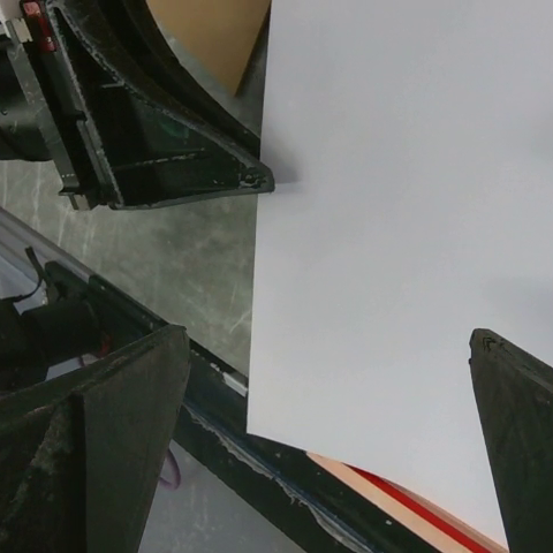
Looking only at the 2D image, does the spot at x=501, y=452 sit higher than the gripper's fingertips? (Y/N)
N.

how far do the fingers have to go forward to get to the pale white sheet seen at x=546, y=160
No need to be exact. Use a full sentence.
The axial distance from the jaws to the pale white sheet seen at x=546, y=160 is 11 cm.

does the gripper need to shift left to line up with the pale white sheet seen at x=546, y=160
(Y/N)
N

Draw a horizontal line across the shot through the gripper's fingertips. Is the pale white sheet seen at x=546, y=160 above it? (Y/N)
Y.

